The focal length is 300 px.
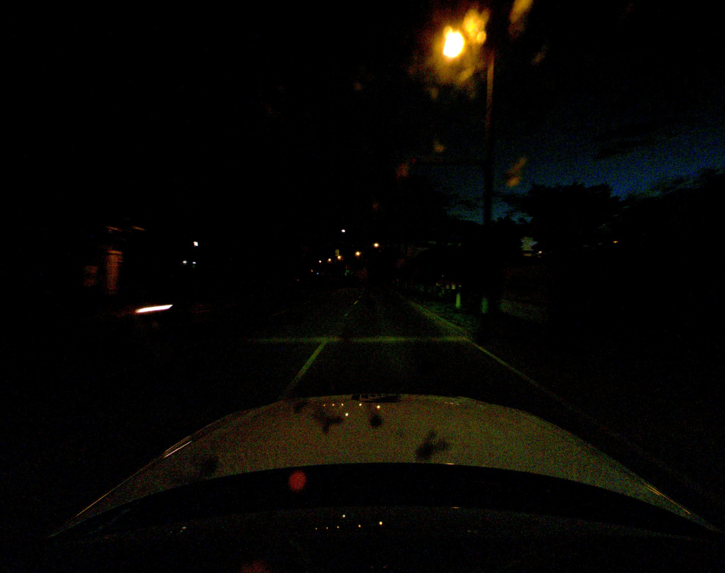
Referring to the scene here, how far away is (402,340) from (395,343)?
317mm

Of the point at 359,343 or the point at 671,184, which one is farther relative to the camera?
the point at 671,184

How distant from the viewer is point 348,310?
1463cm

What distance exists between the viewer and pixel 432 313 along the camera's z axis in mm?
12947

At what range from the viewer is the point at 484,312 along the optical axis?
11266mm

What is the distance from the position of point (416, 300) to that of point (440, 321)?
332 inches

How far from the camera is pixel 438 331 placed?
8.67 metres

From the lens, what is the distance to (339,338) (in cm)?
787

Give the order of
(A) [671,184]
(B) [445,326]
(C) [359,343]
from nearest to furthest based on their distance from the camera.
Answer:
(C) [359,343] < (B) [445,326] < (A) [671,184]

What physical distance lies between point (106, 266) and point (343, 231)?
97.0 feet

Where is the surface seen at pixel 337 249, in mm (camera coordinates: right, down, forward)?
(-3923, -6073, 50361)

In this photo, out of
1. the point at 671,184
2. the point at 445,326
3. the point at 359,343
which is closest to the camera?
the point at 359,343

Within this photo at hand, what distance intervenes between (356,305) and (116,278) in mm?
11338

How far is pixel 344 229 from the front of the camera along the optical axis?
135 ft

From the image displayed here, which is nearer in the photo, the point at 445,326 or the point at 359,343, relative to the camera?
the point at 359,343

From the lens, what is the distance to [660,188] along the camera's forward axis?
17.6 metres

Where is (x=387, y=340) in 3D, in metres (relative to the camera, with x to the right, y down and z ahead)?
(0.63, 1.30, 7.38)

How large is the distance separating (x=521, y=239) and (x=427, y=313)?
107 ft

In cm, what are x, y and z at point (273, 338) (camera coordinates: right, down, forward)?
(-227, 131, 793)

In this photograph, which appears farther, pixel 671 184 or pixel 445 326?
pixel 671 184

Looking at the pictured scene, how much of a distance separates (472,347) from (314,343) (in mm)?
3572

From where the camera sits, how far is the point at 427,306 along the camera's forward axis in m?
15.1

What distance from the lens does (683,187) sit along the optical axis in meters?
16.7
